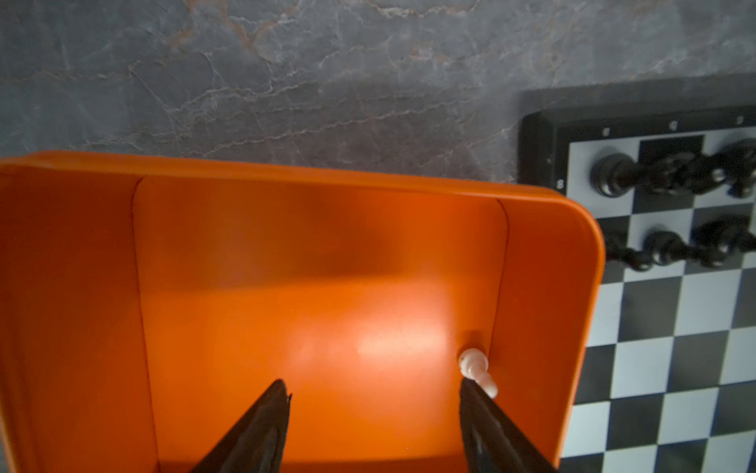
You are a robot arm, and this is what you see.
To switch this shot from landscape to portrait, suppose you rotate it a quarter turn to the right, clockwise. Would the white pawn then sit above or below the square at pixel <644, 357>?
Answer:
above
If you reflected this image in a mirror held along its side edge, would the reflection show the white pawn to the right or left of the square?
Answer:
right
Suppose the orange tray at pixel <192, 280> gets bumped leftward in the photo. Does that move it toward the centre?
Answer:
no
Swinging the camera left or right: which one points it more at the orange tray at pixel <192, 280>?
Answer:
left
